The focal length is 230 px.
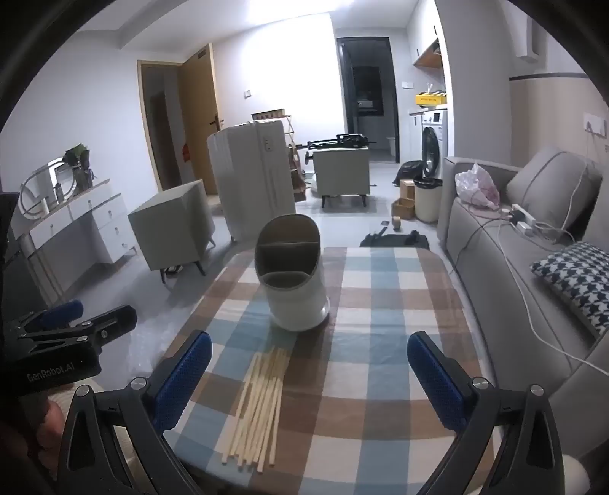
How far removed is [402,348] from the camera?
0.351 m

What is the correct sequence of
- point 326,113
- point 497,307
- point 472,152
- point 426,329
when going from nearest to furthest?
point 426,329 → point 497,307 → point 472,152 → point 326,113

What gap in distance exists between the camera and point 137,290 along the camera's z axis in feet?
3.902

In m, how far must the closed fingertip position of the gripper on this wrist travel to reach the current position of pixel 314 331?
0.292

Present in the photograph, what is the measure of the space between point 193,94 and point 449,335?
11.200 feet

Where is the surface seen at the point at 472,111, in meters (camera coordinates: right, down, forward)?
(1.110, -1.055, 1.064)

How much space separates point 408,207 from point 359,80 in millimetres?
3376

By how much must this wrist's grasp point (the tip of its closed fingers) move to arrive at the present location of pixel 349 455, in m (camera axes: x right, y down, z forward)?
(0.047, 0.202, 0.091)

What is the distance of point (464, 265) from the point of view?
848mm

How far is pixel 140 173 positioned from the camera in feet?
6.153

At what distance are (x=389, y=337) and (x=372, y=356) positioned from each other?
0.164 ft

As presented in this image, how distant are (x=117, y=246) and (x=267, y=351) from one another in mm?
1840

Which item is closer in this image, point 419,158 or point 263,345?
point 263,345

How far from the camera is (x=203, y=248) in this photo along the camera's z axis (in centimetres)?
124.8

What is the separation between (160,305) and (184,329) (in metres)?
0.803

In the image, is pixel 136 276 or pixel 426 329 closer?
pixel 426 329

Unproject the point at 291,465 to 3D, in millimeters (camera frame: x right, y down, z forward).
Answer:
(-25, 252, 214)

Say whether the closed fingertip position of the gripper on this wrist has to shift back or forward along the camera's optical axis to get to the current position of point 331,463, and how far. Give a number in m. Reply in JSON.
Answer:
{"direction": "forward", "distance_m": 0.084}

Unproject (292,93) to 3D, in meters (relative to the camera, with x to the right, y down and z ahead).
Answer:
(-0.231, -2.095, 2.318)

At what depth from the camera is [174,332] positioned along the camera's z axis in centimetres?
84.5

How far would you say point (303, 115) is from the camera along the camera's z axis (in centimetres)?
246.3

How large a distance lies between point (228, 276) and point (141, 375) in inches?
24.31

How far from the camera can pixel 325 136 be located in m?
2.588

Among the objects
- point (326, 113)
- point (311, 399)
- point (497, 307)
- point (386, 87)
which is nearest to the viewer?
point (311, 399)

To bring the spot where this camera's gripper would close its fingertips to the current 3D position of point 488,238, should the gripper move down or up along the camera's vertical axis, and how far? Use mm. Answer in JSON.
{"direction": "up", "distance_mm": 127}

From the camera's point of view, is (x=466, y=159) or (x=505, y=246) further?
(x=466, y=159)

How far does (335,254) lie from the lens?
61.9 cm
